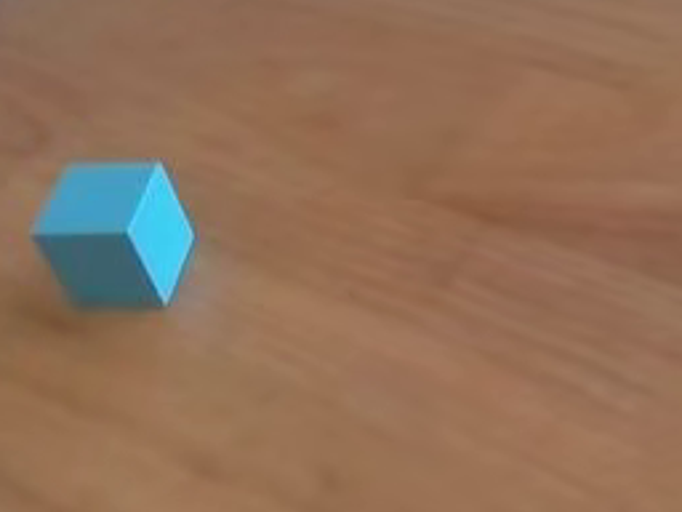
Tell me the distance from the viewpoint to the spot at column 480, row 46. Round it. I'd say 38 centimeters.
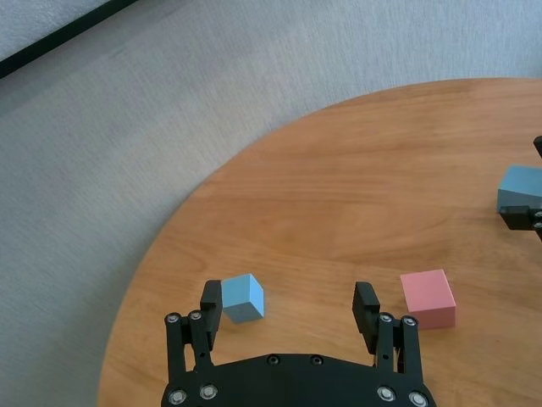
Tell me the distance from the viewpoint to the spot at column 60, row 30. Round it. I'd say 32 centimeters.
